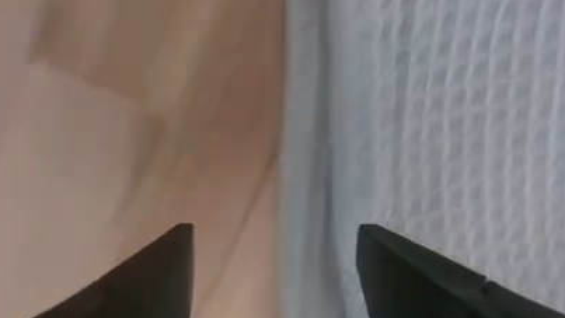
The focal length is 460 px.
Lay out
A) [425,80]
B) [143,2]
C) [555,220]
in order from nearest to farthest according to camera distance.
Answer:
[143,2] < [425,80] < [555,220]

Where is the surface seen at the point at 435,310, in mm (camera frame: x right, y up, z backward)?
(24, -24, -75)

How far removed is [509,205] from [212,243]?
0.101 metres

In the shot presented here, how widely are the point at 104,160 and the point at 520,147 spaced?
0.439 ft

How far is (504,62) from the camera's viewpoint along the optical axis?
14.7 cm

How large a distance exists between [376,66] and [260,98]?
3.6 centimetres

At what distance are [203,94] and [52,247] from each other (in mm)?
70

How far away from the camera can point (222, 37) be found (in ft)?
0.425

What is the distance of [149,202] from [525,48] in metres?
0.125

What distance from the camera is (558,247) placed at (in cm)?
17.0

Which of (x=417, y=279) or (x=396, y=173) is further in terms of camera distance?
(x=396, y=173)

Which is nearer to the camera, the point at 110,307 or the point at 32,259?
the point at 110,307

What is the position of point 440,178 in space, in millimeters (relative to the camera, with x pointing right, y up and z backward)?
(51, -6, -155)

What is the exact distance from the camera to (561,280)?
0.175 metres

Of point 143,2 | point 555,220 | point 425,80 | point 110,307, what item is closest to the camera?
point 110,307

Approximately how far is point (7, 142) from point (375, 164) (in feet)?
0.372

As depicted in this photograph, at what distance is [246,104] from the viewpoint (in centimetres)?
13.6

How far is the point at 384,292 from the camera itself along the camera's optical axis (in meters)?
0.092

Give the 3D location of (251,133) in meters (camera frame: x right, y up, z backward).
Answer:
(-0.010, 0.008, -0.139)

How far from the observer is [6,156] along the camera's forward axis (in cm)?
12.8

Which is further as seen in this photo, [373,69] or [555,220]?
[555,220]

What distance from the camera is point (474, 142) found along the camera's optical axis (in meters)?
0.153

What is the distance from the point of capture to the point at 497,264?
0.168m
